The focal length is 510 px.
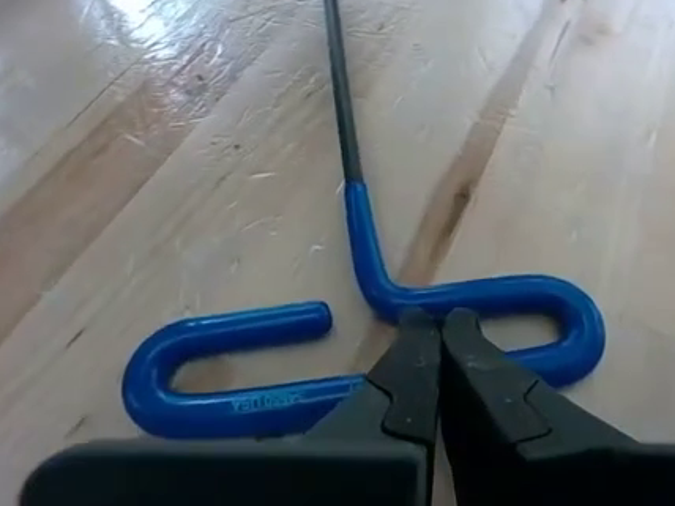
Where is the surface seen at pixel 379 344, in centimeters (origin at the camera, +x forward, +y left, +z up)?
(10.3, -0.9, -1.8)

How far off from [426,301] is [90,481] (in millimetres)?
73

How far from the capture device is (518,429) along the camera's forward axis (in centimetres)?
5.9

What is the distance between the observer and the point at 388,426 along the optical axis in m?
0.062

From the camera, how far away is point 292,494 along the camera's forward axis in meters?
0.036

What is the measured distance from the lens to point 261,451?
1.44 inches

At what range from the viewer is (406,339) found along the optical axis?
0.089m

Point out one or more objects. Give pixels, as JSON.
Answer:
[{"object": "blue handle", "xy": [226, 405]}]

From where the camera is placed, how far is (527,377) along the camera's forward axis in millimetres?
71

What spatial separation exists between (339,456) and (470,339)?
2.25 inches

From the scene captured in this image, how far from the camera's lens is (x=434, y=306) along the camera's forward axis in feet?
0.331

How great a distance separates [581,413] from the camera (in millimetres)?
61

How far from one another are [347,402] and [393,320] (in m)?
0.035

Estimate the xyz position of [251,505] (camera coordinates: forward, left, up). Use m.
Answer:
(0.037, 0.006, -0.018)

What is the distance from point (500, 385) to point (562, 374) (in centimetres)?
2.2
